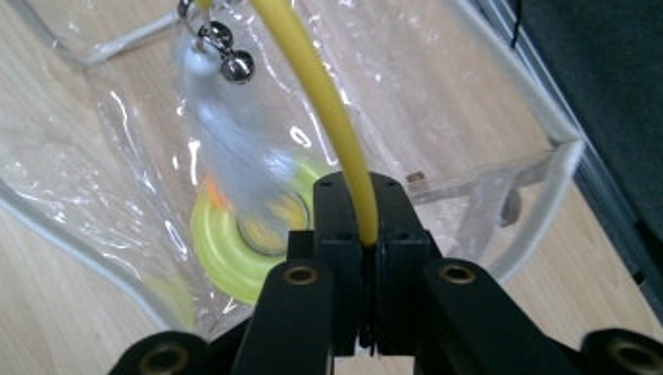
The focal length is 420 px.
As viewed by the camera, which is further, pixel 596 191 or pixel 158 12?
pixel 596 191

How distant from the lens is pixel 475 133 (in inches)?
16.18

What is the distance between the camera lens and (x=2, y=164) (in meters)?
0.31

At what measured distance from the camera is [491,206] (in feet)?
0.70

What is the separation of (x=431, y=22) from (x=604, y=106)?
1170mm

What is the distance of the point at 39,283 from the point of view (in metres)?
0.31

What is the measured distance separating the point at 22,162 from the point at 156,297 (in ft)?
0.48

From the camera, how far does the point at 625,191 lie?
1293 millimetres

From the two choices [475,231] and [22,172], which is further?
[22,172]

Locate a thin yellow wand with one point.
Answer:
[298,52]

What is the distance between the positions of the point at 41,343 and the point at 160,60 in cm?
23.6

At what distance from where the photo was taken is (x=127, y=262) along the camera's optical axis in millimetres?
324

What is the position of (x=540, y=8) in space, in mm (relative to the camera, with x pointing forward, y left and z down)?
(1290, -648, -555)

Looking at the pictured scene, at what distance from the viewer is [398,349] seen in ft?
0.27

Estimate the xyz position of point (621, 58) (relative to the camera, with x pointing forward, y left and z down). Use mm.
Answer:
(1338, -925, -412)

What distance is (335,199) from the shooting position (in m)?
0.10

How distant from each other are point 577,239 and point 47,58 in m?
0.51

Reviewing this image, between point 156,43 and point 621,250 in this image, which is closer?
point 156,43
